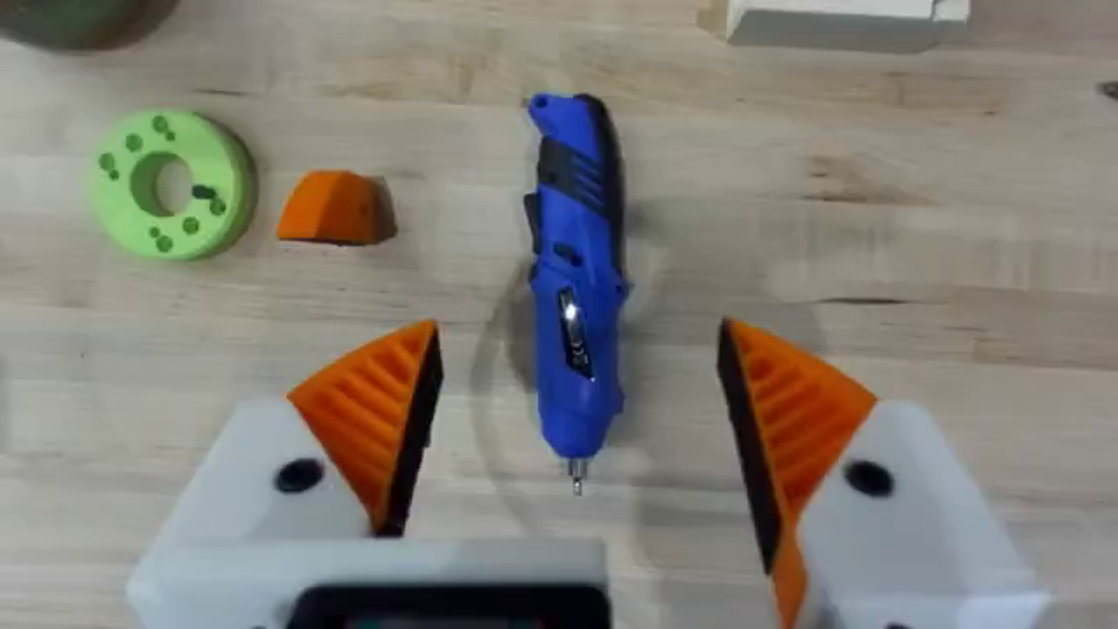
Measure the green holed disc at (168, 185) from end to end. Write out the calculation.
Real size ≈ 9.0 cm
Endpoints: (91, 185), (254, 185)
Apparent size = 254 − 91 = 163 px
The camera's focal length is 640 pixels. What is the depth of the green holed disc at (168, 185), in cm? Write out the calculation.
Distance = focal length × real size / apparent size = 640 × 9.0 / 163 = 35.3 cm
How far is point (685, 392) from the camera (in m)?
0.389
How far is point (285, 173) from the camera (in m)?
0.387
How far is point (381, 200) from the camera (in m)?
0.387
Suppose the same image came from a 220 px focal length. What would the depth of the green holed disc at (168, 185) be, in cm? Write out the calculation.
Distance = focal length × real size / apparent size = 220 × 9.0 / 163 = 12.1 cm
